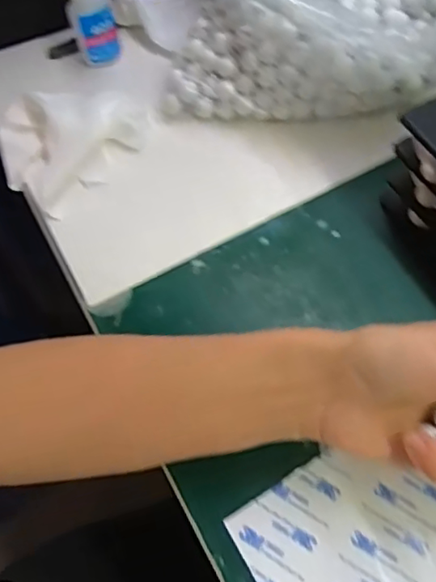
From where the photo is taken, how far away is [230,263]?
0.390 meters

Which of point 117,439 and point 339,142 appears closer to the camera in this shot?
point 117,439

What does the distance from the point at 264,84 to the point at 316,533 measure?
0.306 m

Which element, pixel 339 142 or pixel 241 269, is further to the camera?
pixel 339 142

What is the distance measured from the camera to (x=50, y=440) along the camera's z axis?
0.317 meters

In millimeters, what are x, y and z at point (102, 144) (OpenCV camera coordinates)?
(-84, -111, 446)

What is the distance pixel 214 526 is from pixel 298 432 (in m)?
0.071

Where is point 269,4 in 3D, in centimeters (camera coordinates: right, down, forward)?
(3.7, -20.0, 39.5)

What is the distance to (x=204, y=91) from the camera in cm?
44.7

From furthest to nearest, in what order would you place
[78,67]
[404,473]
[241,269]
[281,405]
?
[78,67], [241,269], [404,473], [281,405]

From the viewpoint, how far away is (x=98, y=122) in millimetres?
447

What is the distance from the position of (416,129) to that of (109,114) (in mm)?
236

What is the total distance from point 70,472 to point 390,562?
0.172 metres

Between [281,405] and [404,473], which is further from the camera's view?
[404,473]

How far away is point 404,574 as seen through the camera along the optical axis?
0.937 feet

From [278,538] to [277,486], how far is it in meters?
0.025

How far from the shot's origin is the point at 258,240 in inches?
15.69

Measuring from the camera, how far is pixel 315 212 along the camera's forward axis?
406 millimetres

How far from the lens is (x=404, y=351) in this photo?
245 millimetres

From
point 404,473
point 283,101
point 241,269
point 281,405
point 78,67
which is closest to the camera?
point 281,405

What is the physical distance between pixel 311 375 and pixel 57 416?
0.135 m

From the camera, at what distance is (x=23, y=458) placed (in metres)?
0.323

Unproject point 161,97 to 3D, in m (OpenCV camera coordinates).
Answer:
(-0.042, -0.152, 0.457)
